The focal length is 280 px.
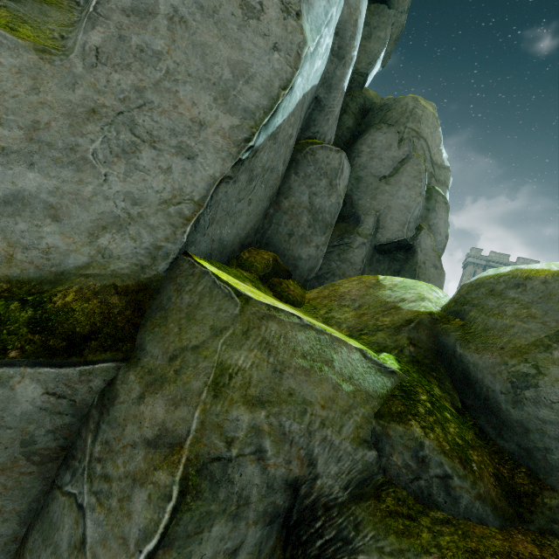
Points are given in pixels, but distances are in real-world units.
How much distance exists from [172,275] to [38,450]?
1.99 meters

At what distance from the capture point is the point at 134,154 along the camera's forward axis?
11.6 feet

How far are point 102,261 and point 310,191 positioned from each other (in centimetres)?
461

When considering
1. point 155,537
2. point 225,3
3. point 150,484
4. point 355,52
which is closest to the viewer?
point 155,537

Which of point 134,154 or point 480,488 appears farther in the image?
point 134,154

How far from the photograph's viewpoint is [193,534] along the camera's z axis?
6.01 ft

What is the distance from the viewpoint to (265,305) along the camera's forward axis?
2824mm

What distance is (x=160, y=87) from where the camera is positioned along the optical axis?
143 inches

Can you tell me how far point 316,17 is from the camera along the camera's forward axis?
4832 millimetres

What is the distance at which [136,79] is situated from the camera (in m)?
3.56

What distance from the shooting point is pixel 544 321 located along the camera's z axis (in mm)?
2955

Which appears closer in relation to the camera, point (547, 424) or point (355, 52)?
point (547, 424)

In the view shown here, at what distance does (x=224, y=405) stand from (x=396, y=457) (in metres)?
1.56

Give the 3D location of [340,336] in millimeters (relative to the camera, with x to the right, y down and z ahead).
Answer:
(655, 617, 3014)

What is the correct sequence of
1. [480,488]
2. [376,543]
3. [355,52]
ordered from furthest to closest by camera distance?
[355,52]
[480,488]
[376,543]

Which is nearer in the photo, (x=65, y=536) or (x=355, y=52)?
(x=65, y=536)

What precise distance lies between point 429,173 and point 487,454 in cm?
919

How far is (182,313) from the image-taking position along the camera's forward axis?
2910 millimetres

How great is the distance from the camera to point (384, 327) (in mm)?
4109

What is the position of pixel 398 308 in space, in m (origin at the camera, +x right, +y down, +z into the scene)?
(1.91, 0.47, 4.48)

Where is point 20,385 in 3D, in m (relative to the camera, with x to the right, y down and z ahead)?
(-2.09, 0.86, 2.26)

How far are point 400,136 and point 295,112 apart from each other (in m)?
5.76

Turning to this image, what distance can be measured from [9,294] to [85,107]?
2345 millimetres
